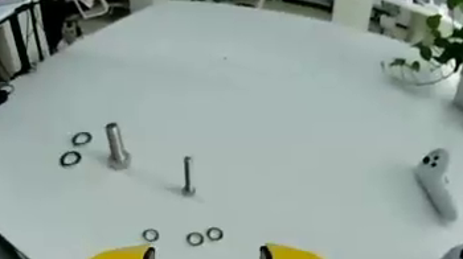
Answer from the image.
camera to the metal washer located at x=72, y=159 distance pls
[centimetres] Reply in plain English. Around 39.7cm.
